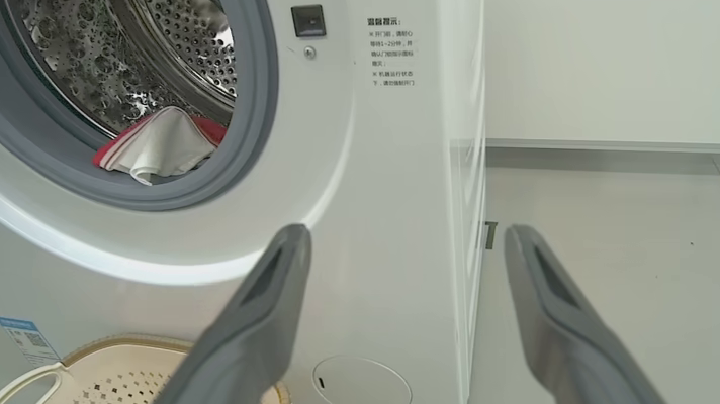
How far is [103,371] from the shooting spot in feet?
1.878

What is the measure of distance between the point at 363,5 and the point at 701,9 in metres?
0.774

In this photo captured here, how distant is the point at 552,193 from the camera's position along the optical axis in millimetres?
991

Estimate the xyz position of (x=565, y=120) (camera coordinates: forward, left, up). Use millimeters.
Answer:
(962, -406, 162)

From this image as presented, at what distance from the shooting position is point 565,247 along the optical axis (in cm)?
83.6

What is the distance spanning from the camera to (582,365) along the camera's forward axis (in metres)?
0.078

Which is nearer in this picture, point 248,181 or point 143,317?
point 248,181

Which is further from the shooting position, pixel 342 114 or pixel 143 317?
pixel 143 317

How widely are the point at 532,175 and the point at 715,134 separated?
0.348m

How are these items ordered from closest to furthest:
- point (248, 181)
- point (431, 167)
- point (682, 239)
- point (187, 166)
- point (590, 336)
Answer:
point (590, 336)
point (431, 167)
point (248, 181)
point (187, 166)
point (682, 239)

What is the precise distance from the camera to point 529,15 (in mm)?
891

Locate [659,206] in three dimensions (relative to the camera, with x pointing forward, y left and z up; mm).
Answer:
(899, -567, -7)

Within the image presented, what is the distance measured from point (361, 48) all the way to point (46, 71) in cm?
41.1

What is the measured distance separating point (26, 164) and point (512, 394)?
1.986 ft

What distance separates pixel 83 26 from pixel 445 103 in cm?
60.9

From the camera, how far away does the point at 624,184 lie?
0.979 metres

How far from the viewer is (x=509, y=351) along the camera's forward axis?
2.169 feet

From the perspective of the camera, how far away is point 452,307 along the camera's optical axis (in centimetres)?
44.9

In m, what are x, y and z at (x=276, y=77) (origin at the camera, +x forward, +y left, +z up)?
(0.391, 0.064, 0.096)

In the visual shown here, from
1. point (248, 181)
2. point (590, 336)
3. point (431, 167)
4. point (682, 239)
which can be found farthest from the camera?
point (682, 239)

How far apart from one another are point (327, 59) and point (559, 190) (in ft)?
2.509

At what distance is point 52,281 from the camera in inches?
22.08

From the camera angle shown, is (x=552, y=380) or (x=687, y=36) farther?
(x=687, y=36)
